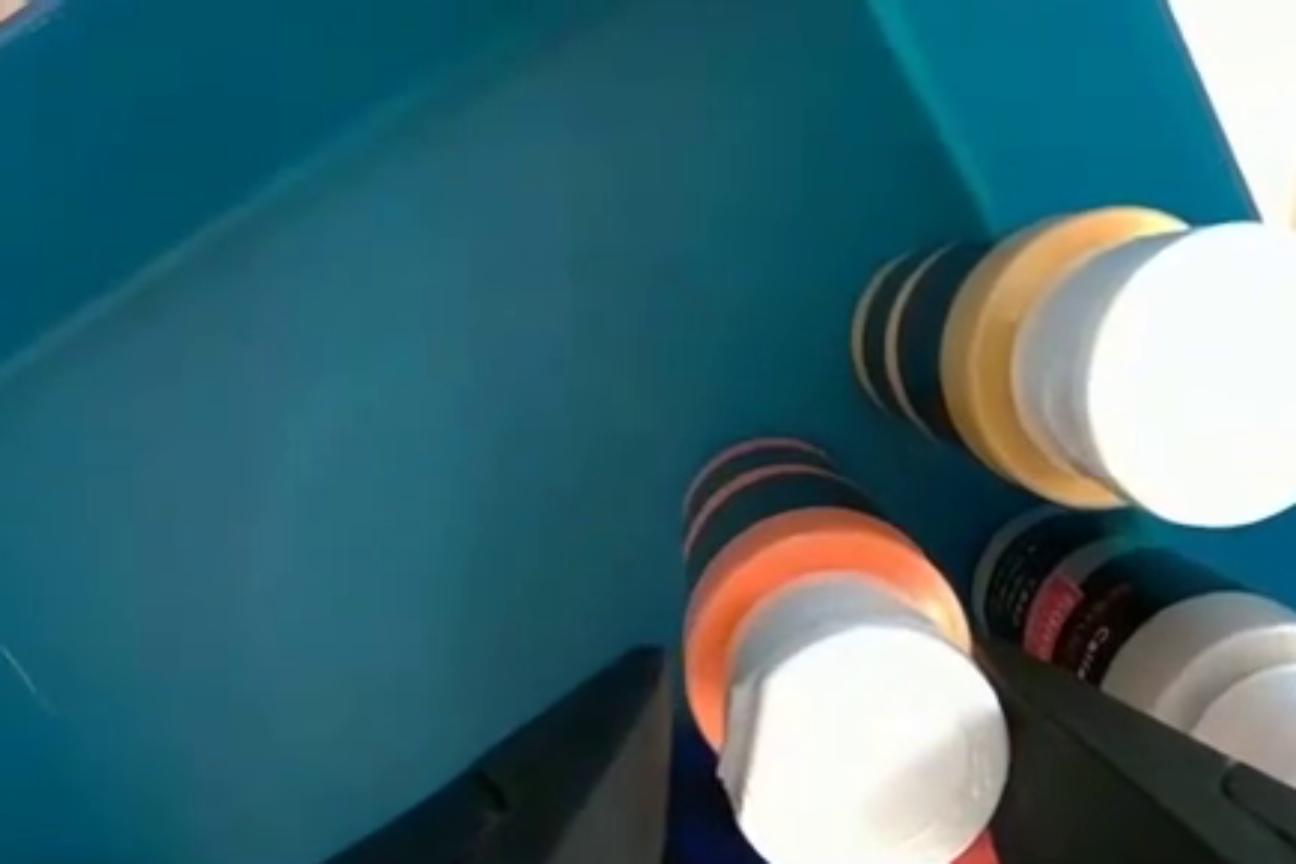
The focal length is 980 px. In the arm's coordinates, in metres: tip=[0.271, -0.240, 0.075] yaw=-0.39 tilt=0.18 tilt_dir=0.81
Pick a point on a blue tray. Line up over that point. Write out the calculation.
Blue tray: pixel (314, 293)
Where the gripper would land: (843, 699)
Offset right in the image ~ -0.083 m
Offset up in the image ~ 0.048 m
Image right, in the arm's axes = (cos(yaw), sin(yaw)) = (cos(-0.39), sin(-0.39)) = (0.925, -0.380)
Image up, in the arm's axes = (-sin(yaw), cos(yaw)) = (0.380, 0.925)
Move = offset right * image right + offset up * image up = -0.083 * (0.925, -0.380) + 0.048 * (0.380, 0.925) = (-0.059, 0.076) m
Goal = tip + move = (0.271, -0.240) + (-0.059, 0.076) = (0.212, -0.164) m
Distance to move = sqrt((-0.059)**2 + 0.076**2) = 0.096 m
Lined up already (within 0.02 m)? 0.096 >= 0.02, so no
